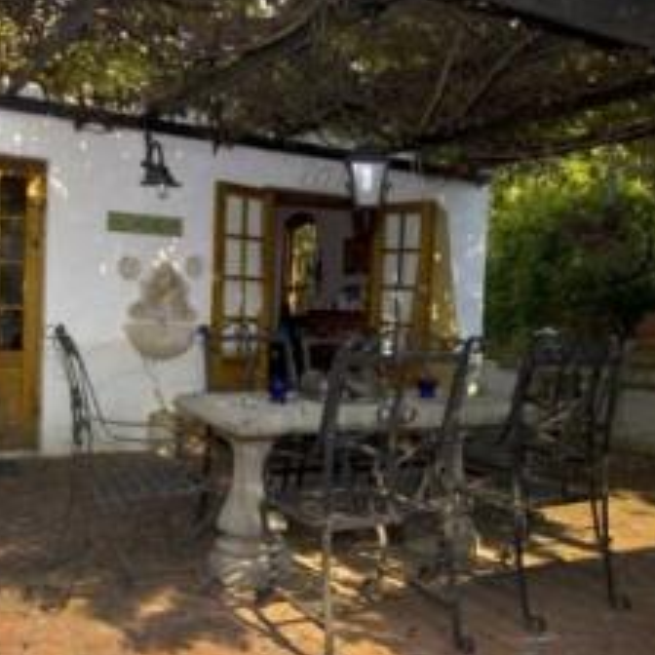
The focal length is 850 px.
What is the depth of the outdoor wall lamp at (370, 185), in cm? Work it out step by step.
Opposite edges: (367, 153), (367, 209)
True size ≈ 31.7 cm
Size in pixels = 209 - 153 = 56 px
Depth = focal length · true size / size in pixels = 850 · 31.7 / 56 = 481.2 cm
